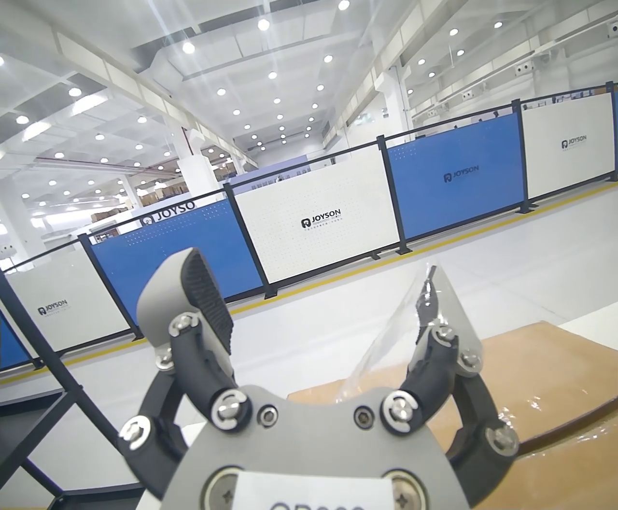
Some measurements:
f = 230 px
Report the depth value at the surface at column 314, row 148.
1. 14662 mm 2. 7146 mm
2
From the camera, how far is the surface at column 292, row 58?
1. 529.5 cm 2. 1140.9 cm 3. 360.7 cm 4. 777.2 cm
1
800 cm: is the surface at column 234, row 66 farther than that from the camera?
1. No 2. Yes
1
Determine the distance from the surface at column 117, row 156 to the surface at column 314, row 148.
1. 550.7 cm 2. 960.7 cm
1
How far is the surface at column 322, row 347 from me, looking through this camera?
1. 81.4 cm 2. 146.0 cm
2
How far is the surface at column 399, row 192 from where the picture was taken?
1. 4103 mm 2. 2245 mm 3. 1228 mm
2
